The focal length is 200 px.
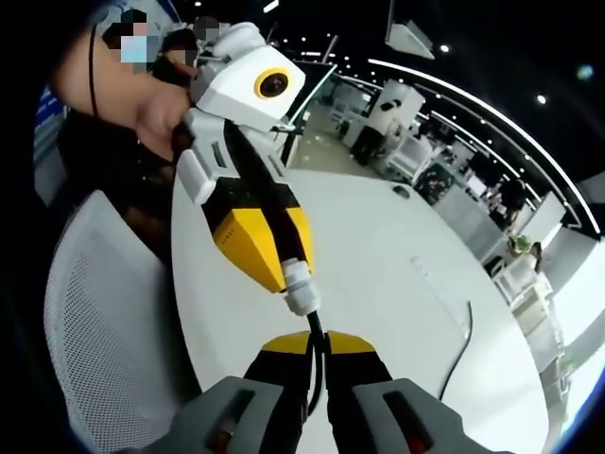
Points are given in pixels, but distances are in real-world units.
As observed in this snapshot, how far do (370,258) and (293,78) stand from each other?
429 mm

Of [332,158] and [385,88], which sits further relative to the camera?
[385,88]

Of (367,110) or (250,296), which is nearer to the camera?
(250,296)

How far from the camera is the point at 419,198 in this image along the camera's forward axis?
40.38 inches

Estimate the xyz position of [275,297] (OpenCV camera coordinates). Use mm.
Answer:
(-59, 103, 315)

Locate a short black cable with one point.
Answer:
(312, 326)

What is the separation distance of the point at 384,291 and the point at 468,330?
0.342 m

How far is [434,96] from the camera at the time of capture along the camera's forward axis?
3.445 metres

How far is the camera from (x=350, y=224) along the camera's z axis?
0.549 meters

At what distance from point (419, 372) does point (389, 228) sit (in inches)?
17.74

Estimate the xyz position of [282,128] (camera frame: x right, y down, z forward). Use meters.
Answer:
(-0.086, -0.314, 0.525)

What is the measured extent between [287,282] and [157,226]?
62.0 centimetres

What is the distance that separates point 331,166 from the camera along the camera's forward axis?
2.803 metres

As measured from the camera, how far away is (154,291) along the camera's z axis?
237 millimetres

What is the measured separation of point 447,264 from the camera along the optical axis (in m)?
0.618

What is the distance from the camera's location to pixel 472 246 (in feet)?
2.781

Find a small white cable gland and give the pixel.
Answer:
(300, 287)

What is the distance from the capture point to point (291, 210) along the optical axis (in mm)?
129

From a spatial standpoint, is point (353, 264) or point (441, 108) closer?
point (353, 264)
